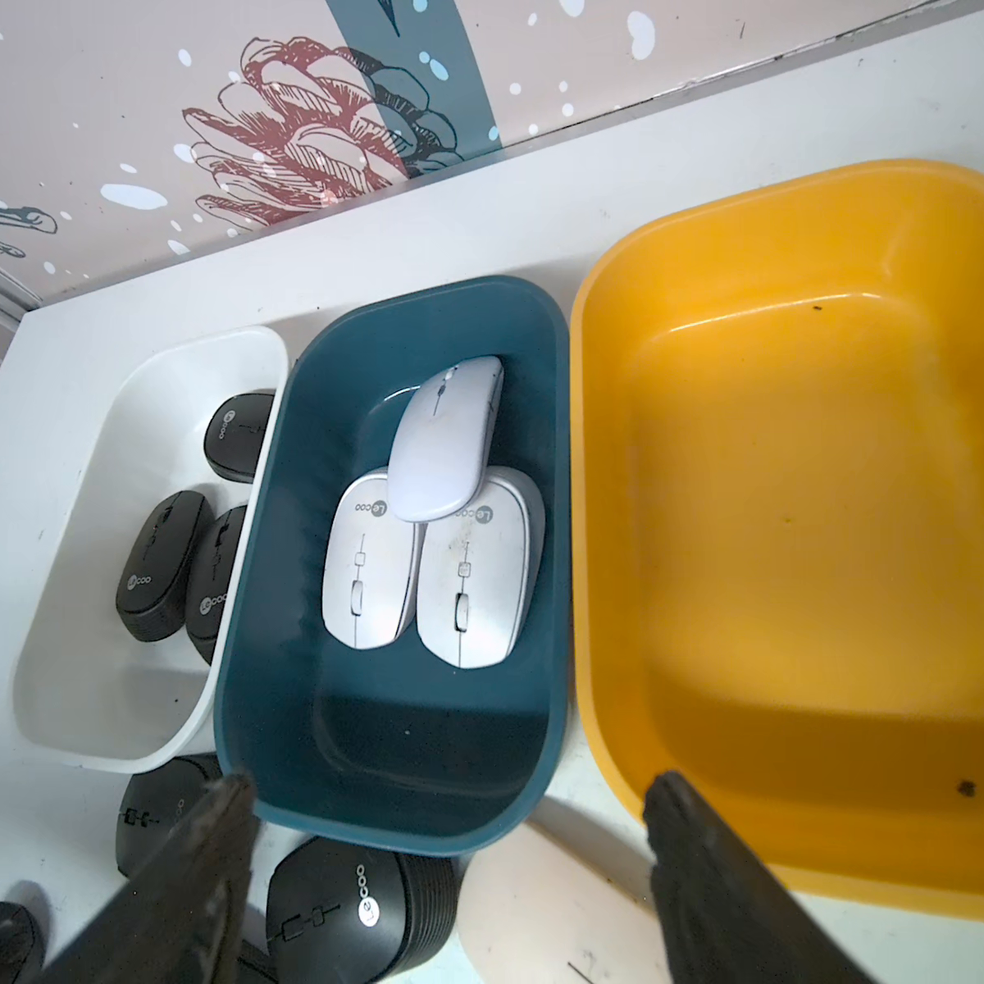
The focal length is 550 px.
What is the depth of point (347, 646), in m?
0.309
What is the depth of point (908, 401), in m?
0.246
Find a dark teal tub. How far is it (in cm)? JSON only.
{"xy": [392, 749], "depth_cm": 27.9}
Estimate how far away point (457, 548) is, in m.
0.276
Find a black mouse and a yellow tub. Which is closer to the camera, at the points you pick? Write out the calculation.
Black mouse: at (217, 544), depth: about 35.0 cm
Yellow tub: at (900, 626), depth: about 21.8 cm
Depths: 21.8 < 35.0
Closer to the camera: yellow tub
